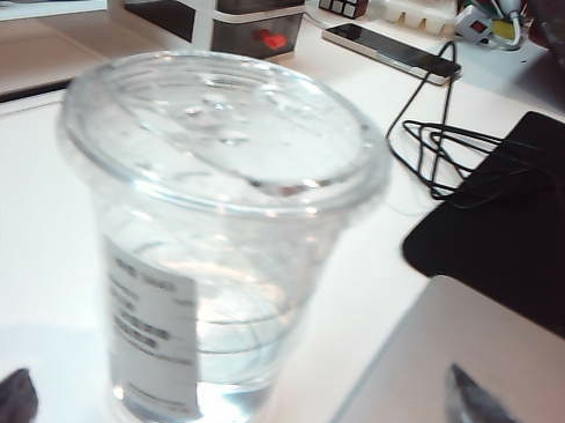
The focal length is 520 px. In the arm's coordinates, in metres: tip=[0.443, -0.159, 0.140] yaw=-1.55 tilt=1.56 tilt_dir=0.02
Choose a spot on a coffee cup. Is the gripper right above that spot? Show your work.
Coffee cup: pixel (212, 246)
Where the gripper would land: below the picture
Error right in the picture ≈ -0.010 m
Error up in the picture ≈ 0.037 m
Picture right, in the arm's axes = (cos(yaw), sin(yaw)) = (cos(-1.55), sin(-1.55)) = (0.021, -1.000)
Picture up, in the arm's axes = (-sin(yaw), cos(yaw)) = (1.000, 0.021)
Move = error right * picture right + error up * picture up = -0.010 * (0.021, -1.000) + 0.037 * (1.000, 0.021) = (0.037, 0.011) m
Goal = tip + move = (0.443, -0.159) + (0.037, 0.011) = (0.480, -0.148) m
Distance to move = sqrt(0.037^2 + 0.011^2) = 0.039 m
Lined up (within 0.02 m)? 0.039 >= 0.02, so no
